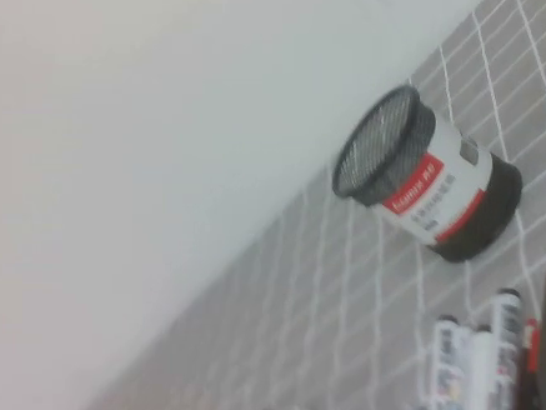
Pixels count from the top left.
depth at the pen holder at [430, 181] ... 47.8 cm
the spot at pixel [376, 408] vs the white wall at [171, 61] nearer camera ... The spot at pixel [376, 408]
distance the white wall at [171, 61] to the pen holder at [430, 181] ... 44.3 cm
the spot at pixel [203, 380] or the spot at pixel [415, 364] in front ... The spot at pixel [415, 364]
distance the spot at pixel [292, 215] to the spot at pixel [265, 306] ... 13.7 cm
